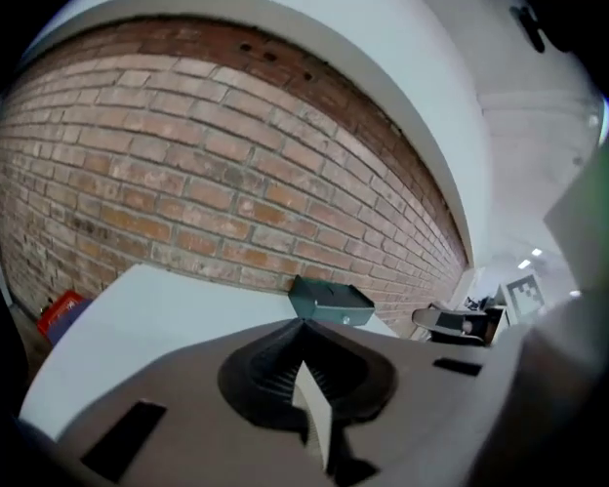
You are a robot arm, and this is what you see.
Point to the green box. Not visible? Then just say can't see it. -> column 329, row 301
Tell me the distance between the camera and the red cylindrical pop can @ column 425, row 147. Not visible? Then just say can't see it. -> can't see it
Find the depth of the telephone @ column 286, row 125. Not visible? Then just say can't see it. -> can't see it
